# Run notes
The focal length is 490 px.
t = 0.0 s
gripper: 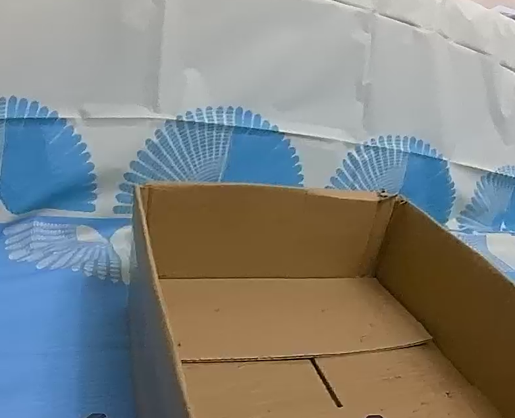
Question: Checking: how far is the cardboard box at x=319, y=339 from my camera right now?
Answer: approx. 42.8 cm

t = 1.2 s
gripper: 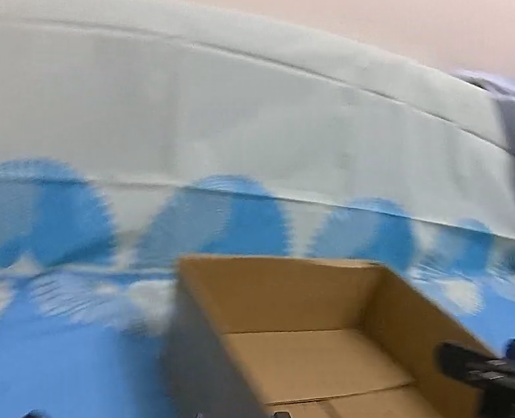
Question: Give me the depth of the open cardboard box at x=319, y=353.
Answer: approx. 58.5 cm

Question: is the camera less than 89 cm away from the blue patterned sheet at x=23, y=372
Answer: yes

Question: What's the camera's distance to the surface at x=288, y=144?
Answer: approx. 80.7 cm

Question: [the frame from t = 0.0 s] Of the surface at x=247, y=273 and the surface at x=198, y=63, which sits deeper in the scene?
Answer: the surface at x=198, y=63

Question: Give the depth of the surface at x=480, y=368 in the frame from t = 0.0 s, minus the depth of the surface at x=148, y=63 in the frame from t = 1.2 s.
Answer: -29.7 cm

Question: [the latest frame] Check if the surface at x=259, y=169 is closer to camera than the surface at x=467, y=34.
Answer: yes

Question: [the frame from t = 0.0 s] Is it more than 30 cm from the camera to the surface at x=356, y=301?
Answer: yes

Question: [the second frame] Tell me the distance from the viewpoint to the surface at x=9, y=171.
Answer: approx. 59.9 cm

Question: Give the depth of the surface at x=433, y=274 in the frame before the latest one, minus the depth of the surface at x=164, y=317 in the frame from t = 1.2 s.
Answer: -16.1 cm

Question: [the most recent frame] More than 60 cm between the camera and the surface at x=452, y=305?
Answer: yes

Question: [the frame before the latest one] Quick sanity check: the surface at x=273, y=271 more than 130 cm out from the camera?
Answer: no

